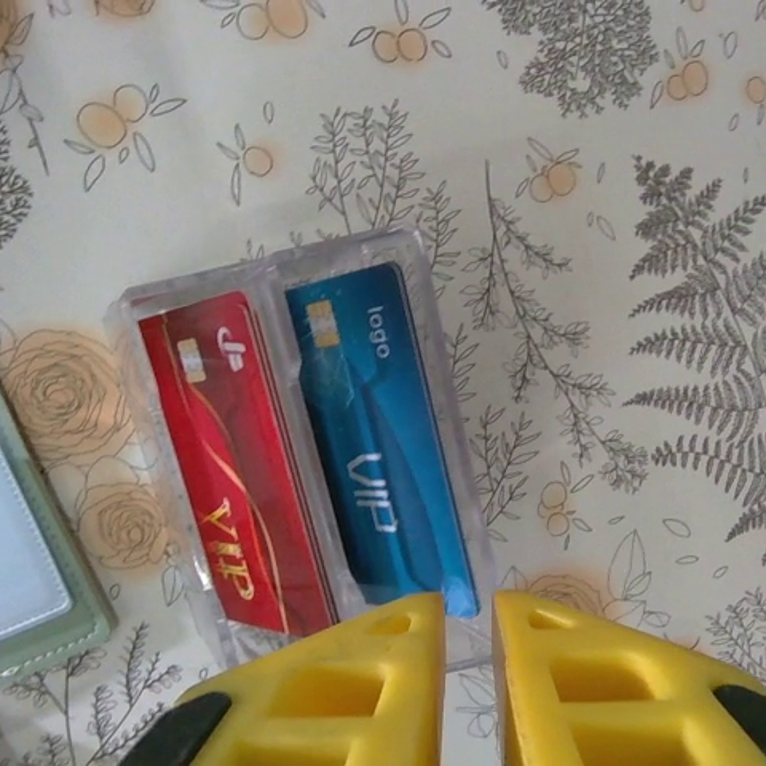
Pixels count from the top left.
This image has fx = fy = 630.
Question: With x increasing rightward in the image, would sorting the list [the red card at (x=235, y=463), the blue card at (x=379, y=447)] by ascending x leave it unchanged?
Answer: yes

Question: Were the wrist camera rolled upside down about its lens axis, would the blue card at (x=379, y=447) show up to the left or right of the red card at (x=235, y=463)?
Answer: left

